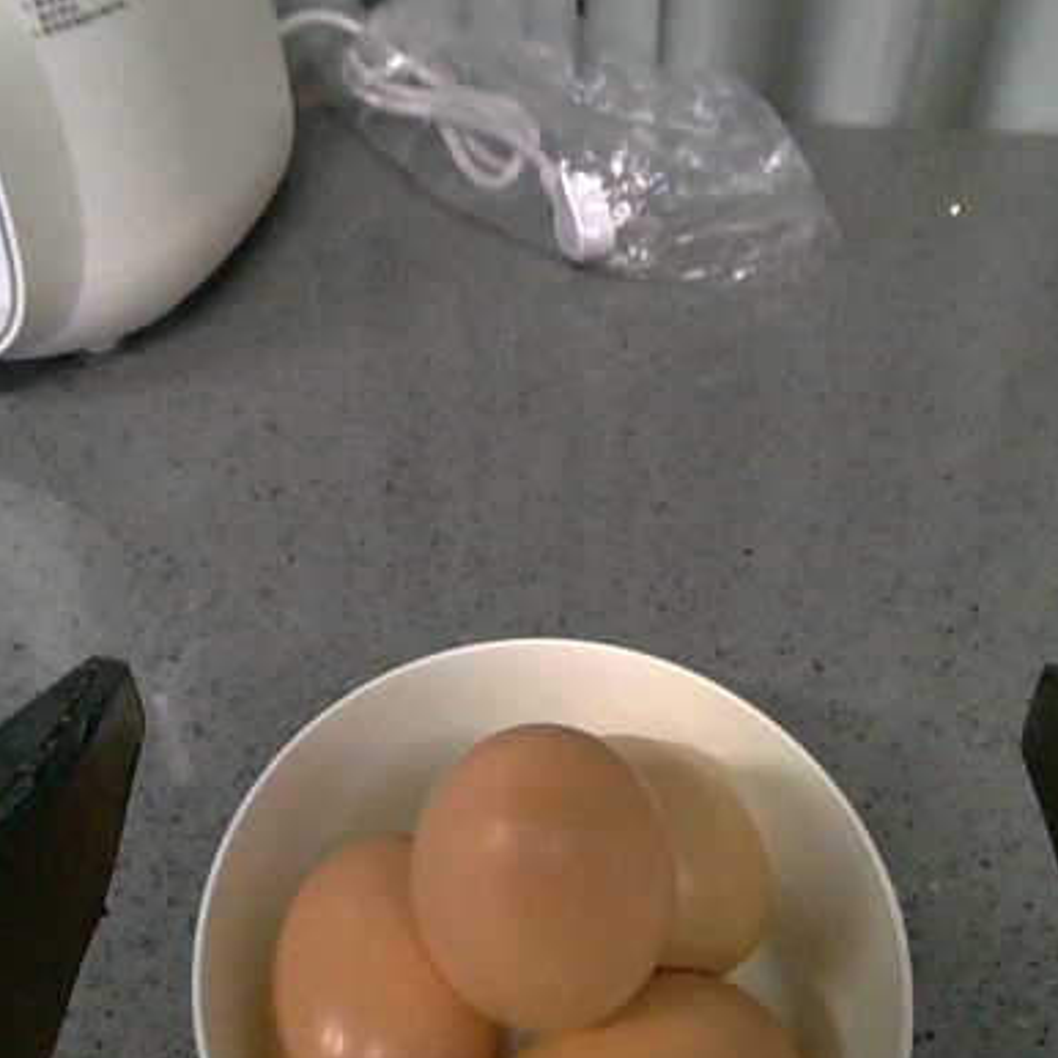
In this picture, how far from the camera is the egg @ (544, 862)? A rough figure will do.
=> 0.16m
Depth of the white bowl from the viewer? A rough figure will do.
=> 0.22m
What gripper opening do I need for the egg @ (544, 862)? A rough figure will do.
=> 0.04m
